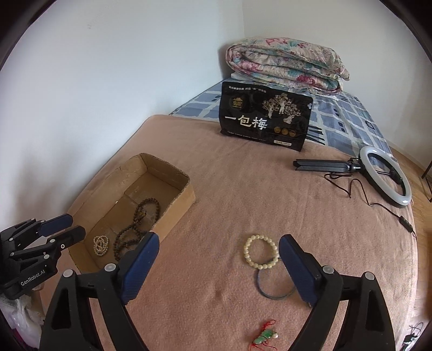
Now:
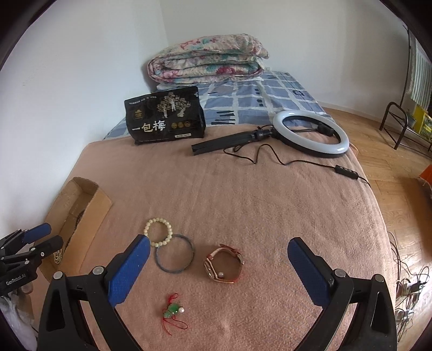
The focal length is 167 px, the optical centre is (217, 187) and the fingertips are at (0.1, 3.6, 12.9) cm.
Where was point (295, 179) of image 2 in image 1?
[375, 222]
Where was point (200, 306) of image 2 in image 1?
[293, 332]
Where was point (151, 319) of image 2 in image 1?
[237, 344]
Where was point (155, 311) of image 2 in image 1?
[244, 336]
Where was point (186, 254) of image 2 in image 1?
[290, 281]
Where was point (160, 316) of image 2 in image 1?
[248, 342]
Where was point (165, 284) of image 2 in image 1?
[263, 310]
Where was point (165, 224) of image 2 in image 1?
[271, 245]
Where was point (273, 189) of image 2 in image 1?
[361, 228]
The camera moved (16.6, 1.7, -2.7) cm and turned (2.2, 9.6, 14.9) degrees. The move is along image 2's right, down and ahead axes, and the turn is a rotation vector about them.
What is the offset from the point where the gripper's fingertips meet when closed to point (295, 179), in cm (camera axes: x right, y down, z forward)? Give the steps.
In image 1: (375, 222)
Lens distortion: too large to triangulate
Depth ≈ 33.1 cm
Right of the camera ≈ 16.8 cm
Down from the camera ≈ -1.7 cm
From the fingertips = (right, down, depth) - fingertips = (16.8, -1.7, 33.1) - (0.1, 3.6, 12.9) = (16.7, -5.3, 20.2) cm
If I closed now, would that point be between the fingertips? no
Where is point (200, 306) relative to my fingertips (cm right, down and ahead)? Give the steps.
In image 1: (293, 332)
Lens distortion: too large to triangulate
Depth ≈ 20.0 cm
Right of the camera ≈ -2.4 cm
Down from the camera ≈ 17.6 cm
From the fingertips = (right, down, depth) - fingertips = (-2.4, 17.6, 20.0) - (0.1, 3.6, 12.9) = (-2.5, 14.0, 7.1) cm
If I closed now, would that point be between the fingertips? no
